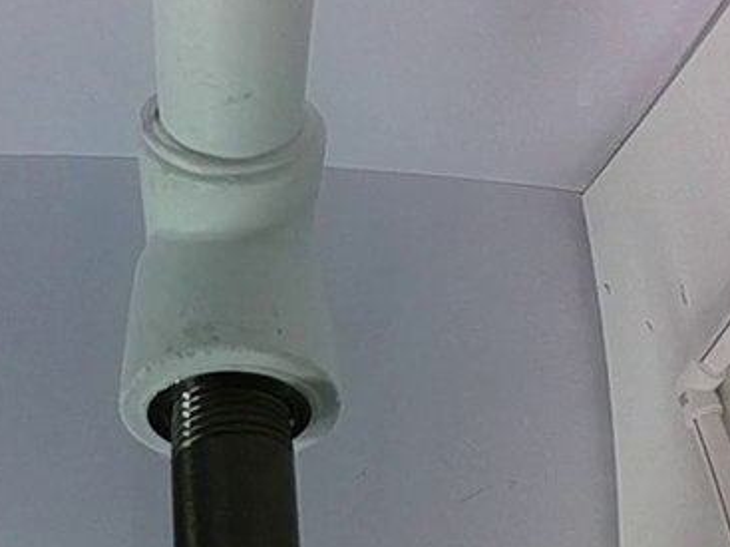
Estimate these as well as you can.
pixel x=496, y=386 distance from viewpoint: 690 millimeters
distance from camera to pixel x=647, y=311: 638 millimeters
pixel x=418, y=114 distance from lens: 691 millimeters
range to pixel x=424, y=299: 718 millimeters
